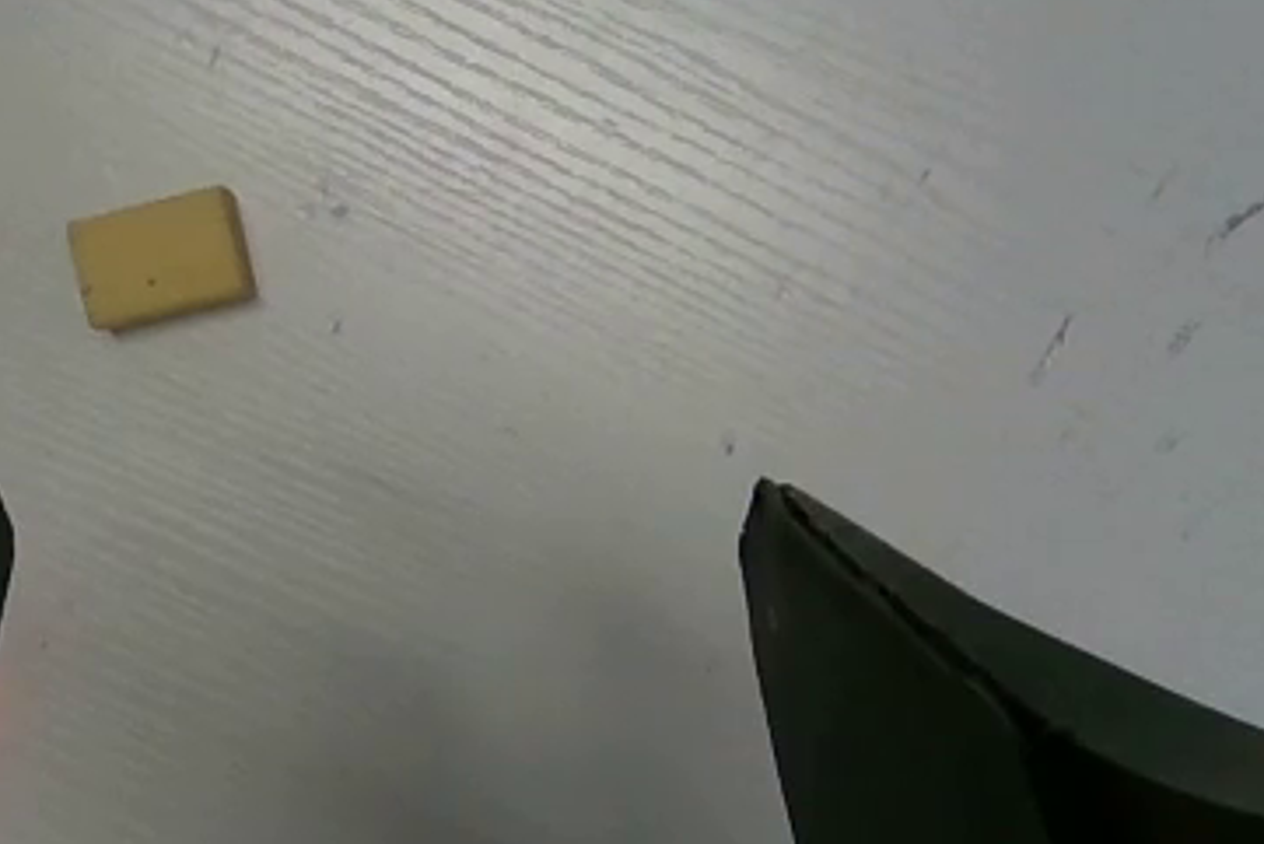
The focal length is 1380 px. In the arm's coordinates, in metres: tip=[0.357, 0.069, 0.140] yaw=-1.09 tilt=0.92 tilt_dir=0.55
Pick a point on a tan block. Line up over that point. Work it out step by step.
Tan block: at (162, 257)
Spot straight below the gripper: (458, 466)
Offset right in the picture: about -0.057 m
Offset up in the picture: about 0.041 m
Picture right, in the arm's axes = (cos(yaw), sin(yaw)) = (cos(-1.09), sin(-1.09)) = (0.462, -0.887)
Picture up, in the arm's axes = (-sin(yaw), cos(yaw)) = (0.887, 0.462)
Move = offset right * picture right + offset up * picture up = -0.057 * (0.462, -0.887) + 0.041 * (0.887, 0.462) = (0.010, 0.070) m
Goal = tip + move = (0.357, 0.069) + (0.010, 0.070) = (0.367, 0.139) m
Length of the move = sqrt(0.010^2 + 0.070^2) = 0.071 m
Lined up to begin with (within 0.02 m)? 0.071 >= 0.02, so no
